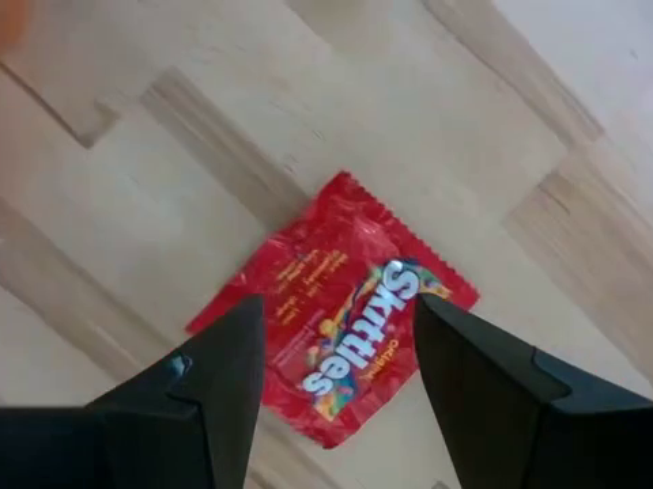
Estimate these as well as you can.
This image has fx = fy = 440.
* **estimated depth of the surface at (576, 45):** 7 in
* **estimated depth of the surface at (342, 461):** 7 in
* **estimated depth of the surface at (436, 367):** 4 in
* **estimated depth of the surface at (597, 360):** 7 in
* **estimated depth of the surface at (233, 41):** 6 in
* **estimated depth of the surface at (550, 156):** 7 in
